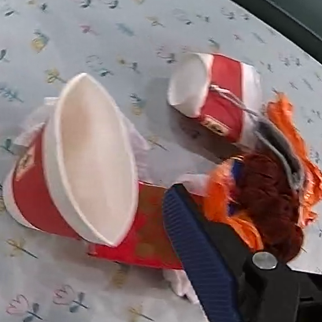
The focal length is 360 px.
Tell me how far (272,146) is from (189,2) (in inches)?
7.98

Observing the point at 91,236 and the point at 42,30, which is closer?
the point at 91,236

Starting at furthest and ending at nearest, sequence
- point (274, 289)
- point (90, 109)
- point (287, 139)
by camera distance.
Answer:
point (287, 139) > point (90, 109) > point (274, 289)

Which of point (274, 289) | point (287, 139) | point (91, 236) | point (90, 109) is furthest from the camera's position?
point (287, 139)

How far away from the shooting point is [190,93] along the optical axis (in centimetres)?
29.2

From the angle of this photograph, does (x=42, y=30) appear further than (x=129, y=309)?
Yes

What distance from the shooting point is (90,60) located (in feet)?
0.95

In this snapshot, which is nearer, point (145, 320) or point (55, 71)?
point (145, 320)

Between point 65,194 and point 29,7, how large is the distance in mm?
205

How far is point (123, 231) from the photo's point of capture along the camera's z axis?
0.552ft

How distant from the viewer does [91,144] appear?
182 millimetres

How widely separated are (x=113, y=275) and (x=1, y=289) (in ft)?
0.25

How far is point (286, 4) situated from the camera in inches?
30.34

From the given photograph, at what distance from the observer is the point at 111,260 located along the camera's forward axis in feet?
0.72

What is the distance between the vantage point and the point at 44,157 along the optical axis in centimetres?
16.3

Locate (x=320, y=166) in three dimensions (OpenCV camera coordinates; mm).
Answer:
(196, 15, 405)

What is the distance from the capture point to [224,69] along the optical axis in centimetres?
31.6

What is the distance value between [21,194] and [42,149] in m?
0.04

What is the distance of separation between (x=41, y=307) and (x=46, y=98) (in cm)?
15.3

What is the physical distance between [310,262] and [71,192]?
29.7cm

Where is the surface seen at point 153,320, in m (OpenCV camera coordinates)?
(0.002, 0.117, 0.246)

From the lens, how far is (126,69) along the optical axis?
1.002ft

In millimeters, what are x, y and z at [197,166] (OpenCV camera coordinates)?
(32, 6, 311)
